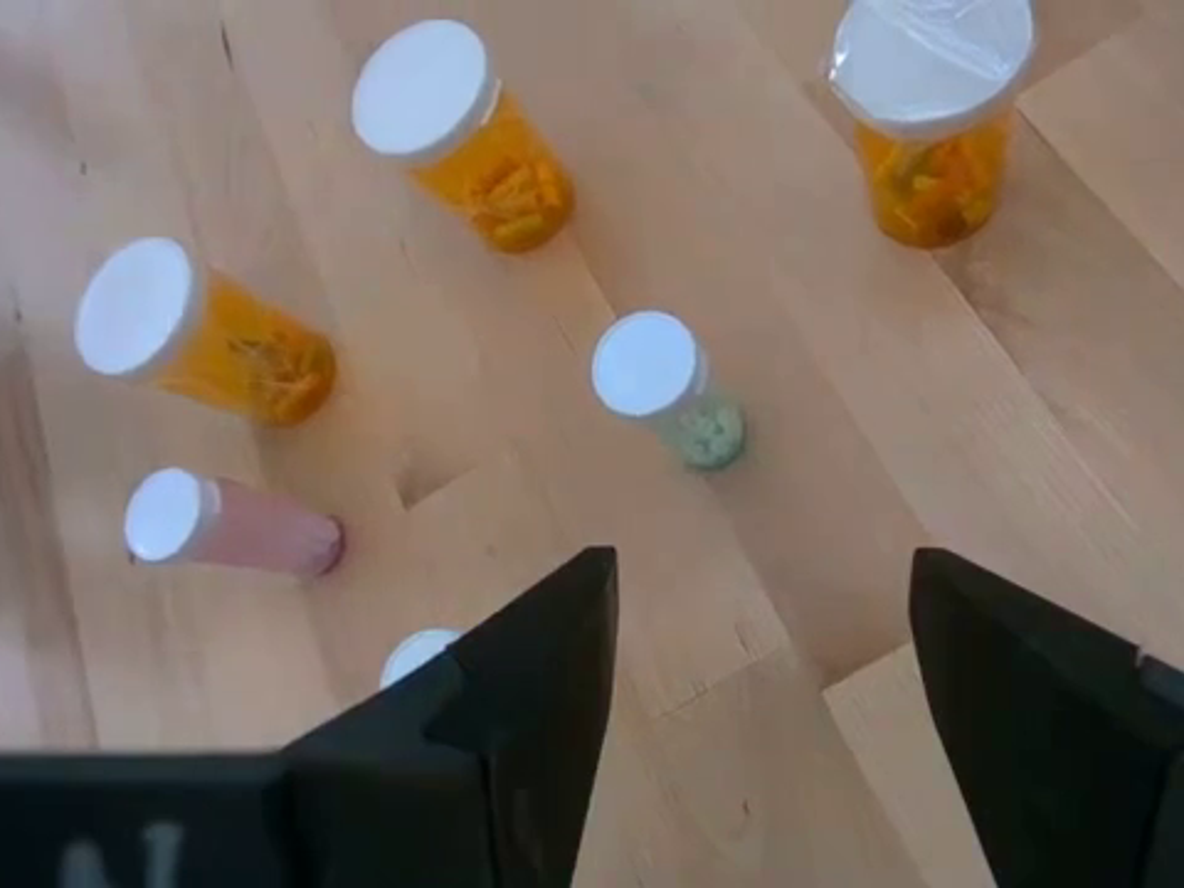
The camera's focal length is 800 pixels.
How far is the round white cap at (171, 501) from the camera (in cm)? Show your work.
True size: about 2.6 cm
Endpoints: (171, 469), (171, 561)
Size in pixels = 561 - 469 = 92 px
Distance from the camera = focal length * true size / size in pixels = 800 * 2.6 / 92 = 22.6 cm
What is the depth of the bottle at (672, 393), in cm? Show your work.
True size: about 2.1 cm
Endpoints: (643, 423), (706, 360)
Size in pixels = sqrt((706 - 643)^2 + (423 - 360)^2) = 89 px
Distance from the camera = focal length * true size / size in pixels = 800 * 2.1 / 89 = 18.9 cm
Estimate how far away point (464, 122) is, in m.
0.221
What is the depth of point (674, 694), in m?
0.228
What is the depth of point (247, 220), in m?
0.327
